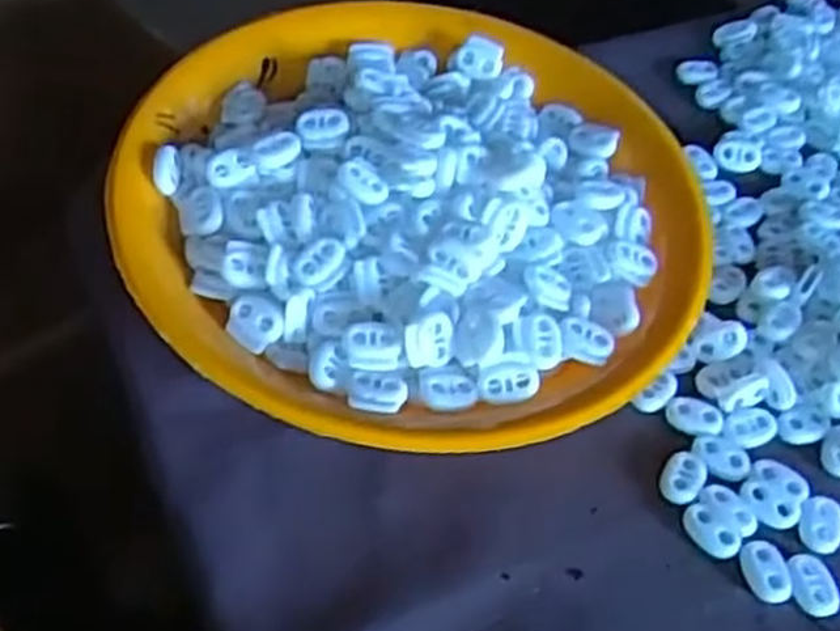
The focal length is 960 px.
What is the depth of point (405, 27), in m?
0.38
